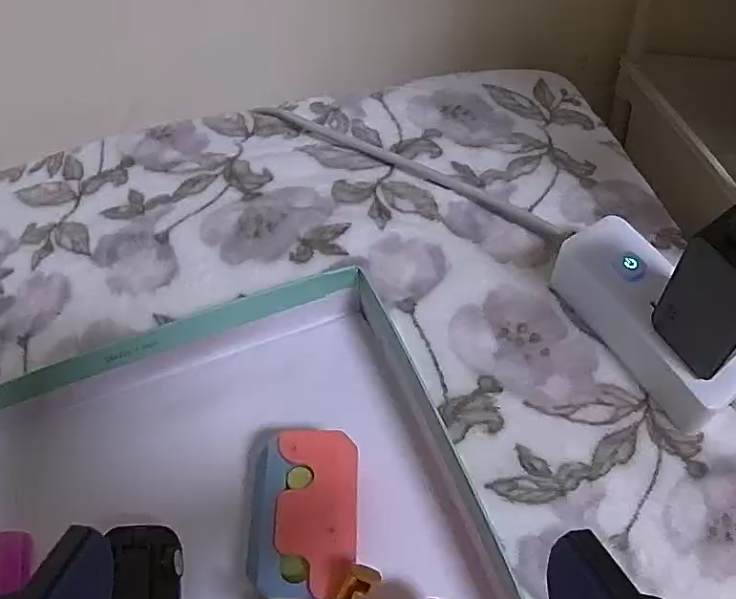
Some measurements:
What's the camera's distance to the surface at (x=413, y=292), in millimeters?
Close to 301 millimeters.

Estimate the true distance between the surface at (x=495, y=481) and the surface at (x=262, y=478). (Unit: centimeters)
Around 9.8 centimeters, point to point.

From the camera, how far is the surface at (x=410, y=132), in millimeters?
Looks like 389 millimeters.

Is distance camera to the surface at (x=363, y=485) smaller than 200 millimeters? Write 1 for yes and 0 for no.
0

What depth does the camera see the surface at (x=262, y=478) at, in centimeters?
It's roughly 22.1 centimeters from the lens.

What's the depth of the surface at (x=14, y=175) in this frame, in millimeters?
It's 384 millimeters away.

